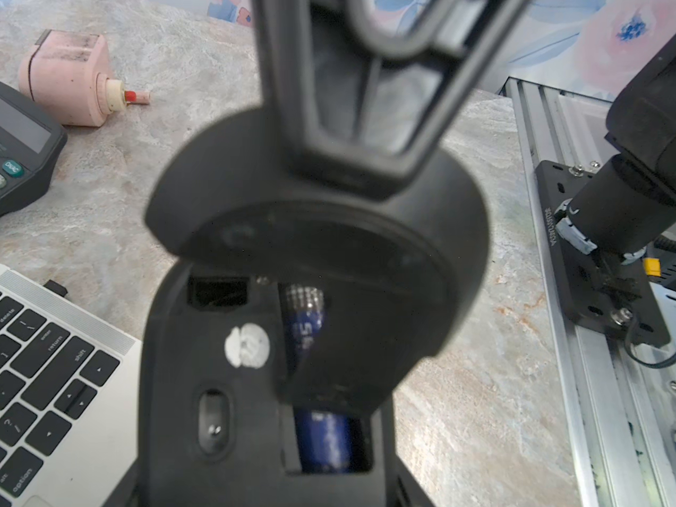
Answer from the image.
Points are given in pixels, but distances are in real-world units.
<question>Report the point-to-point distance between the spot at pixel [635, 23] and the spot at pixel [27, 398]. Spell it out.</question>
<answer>Twenty-eight inches.</answer>
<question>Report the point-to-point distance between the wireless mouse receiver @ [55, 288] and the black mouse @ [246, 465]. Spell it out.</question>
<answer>Nine inches.</answer>
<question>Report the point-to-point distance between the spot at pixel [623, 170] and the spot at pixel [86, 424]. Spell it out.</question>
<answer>Sixteen inches.</answer>
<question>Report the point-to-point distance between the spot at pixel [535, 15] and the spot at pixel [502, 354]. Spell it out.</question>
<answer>Eighteen inches.</answer>
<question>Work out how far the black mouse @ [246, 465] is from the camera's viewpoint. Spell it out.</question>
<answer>Three inches.</answer>
